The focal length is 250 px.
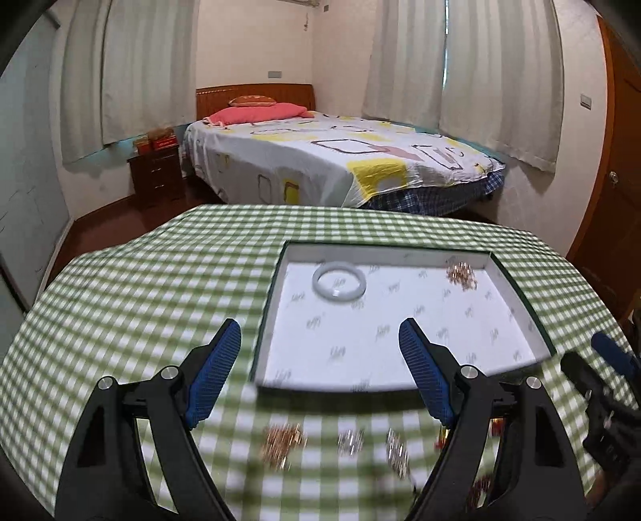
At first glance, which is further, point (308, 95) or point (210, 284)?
point (308, 95)

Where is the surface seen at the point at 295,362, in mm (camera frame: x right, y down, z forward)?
(-25, 101, 223)

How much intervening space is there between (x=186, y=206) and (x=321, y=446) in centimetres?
195.9

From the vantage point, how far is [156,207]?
1.702m

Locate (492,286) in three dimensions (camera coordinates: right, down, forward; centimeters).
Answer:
(26.5, 4.3, 31.5)

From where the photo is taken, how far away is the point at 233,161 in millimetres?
1032

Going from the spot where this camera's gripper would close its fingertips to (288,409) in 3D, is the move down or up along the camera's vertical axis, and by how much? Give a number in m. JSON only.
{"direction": "down", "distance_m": 0.095}

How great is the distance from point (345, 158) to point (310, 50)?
2.706 m

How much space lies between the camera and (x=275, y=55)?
78.06 inches

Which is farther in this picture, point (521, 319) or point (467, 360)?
point (521, 319)

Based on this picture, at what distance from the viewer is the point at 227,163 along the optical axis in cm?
110.5

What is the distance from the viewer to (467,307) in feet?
0.929

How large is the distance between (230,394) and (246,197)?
0.953m

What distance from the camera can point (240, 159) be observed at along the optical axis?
961mm

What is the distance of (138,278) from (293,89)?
2778mm

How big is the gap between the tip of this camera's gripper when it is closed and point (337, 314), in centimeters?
15.0

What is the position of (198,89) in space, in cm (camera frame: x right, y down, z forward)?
(-117.7, -162.0, 172.9)

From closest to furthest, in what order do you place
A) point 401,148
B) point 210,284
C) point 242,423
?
point 242,423, point 210,284, point 401,148

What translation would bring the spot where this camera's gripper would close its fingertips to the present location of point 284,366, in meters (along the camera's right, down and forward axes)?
(-0.035, 0.068, 0.088)

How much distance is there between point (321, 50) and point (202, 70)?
1.350m

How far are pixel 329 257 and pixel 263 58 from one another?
8.952 feet

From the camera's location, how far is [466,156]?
3.743ft

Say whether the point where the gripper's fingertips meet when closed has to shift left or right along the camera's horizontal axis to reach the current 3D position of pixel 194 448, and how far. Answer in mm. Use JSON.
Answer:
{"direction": "left", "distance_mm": 33}

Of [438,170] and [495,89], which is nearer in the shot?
[438,170]

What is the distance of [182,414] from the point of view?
0.179 feet

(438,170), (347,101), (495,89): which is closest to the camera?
(438,170)

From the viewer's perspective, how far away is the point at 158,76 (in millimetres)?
1333
